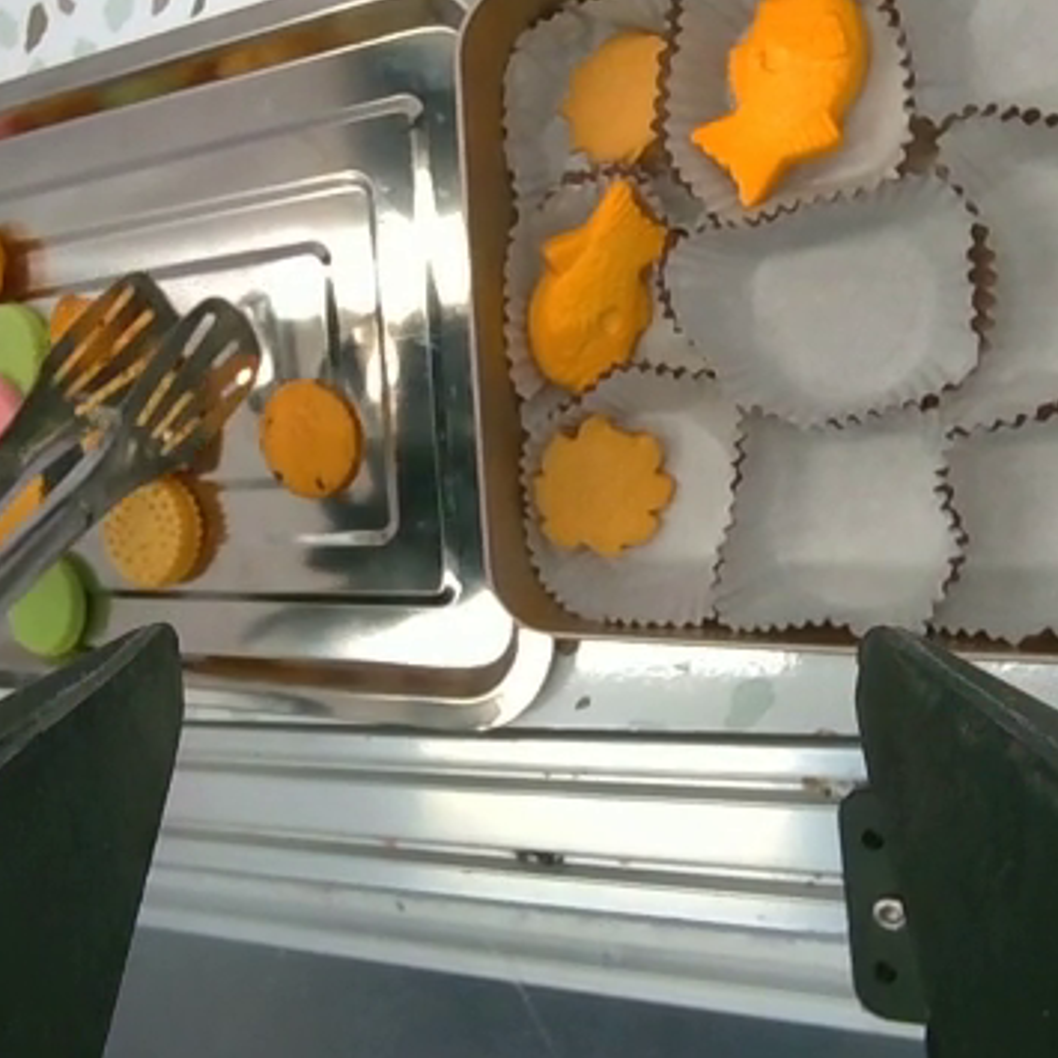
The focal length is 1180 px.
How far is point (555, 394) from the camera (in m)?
0.36
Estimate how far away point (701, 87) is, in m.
0.33
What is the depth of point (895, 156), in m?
0.32
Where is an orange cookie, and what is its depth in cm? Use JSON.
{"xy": [606, 490], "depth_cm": 36.0}
